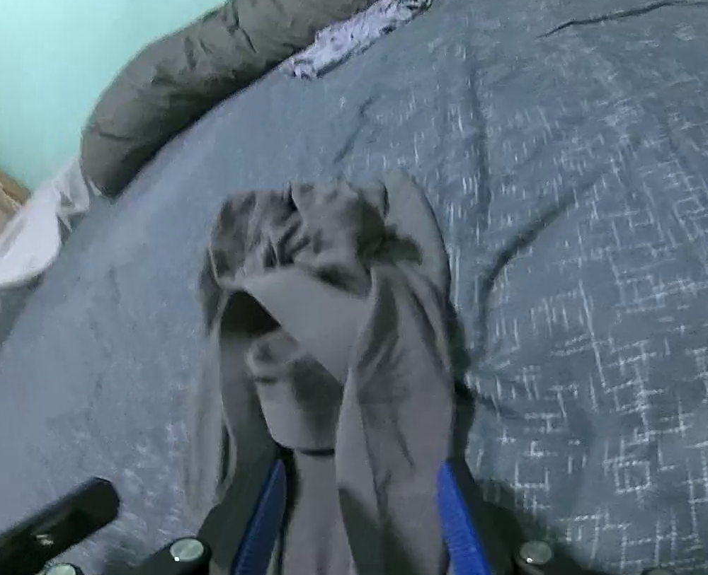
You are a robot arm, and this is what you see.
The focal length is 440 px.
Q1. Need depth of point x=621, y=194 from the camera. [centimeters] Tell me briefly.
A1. Measured from the camera, point x=621, y=194 is 16.2 cm away.

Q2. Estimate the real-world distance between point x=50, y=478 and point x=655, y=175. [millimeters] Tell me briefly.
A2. Measured point to point, point x=50, y=478 and point x=655, y=175 are 465 mm apart.

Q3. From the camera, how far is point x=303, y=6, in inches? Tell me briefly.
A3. Measured from the camera, point x=303, y=6 is 26.2 in away.

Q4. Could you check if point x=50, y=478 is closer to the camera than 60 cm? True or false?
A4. true

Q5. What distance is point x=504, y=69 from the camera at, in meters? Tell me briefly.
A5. Point x=504, y=69 is at a depth of 0.298 m.

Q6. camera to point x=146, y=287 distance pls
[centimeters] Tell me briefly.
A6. Point x=146, y=287 has a depth from the camera of 38.0 cm.

